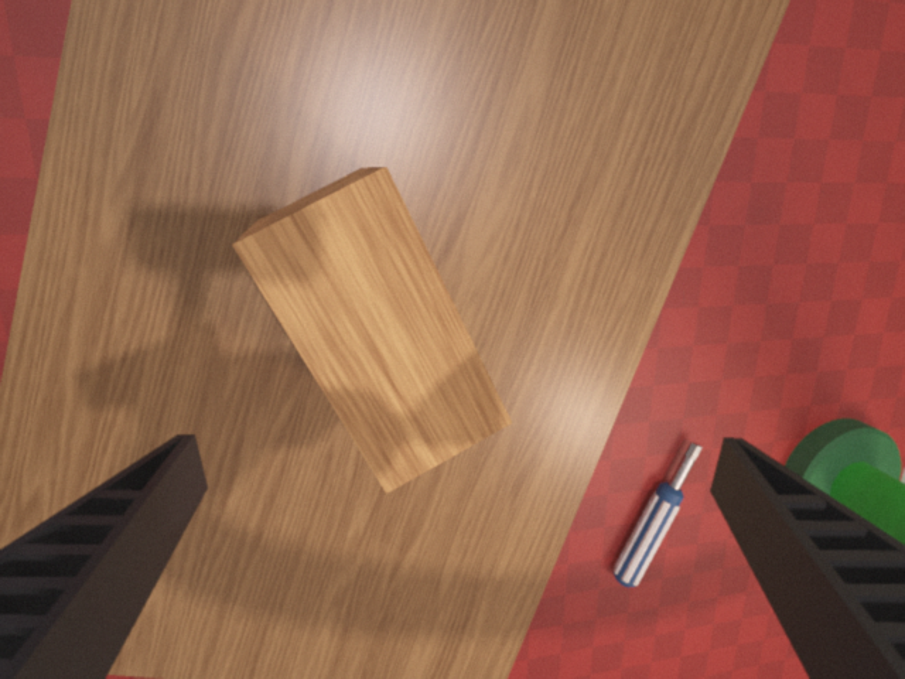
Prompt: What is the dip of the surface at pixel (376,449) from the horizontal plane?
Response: around 0°

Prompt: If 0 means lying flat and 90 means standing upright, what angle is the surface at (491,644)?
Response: around 0°

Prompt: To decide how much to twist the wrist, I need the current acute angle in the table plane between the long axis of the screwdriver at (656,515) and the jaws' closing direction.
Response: around 66°

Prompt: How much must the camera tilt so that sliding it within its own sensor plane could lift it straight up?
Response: around 69°

